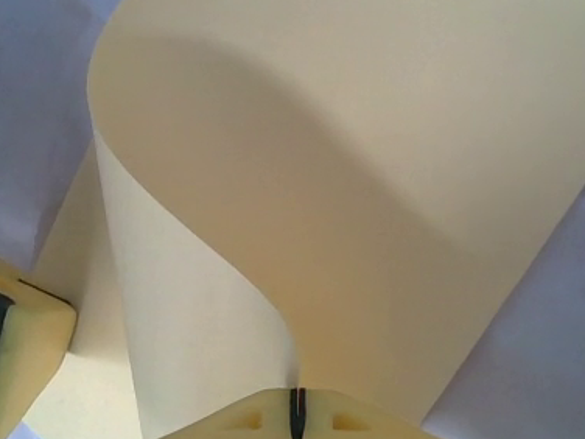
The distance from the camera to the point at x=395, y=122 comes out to 114 millimetres.
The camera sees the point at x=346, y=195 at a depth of 119 millimetres.
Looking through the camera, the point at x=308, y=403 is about 85 millimetres away.
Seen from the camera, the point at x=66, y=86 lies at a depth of 145 millimetres.
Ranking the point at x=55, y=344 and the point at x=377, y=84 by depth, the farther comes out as the point at x=55, y=344.
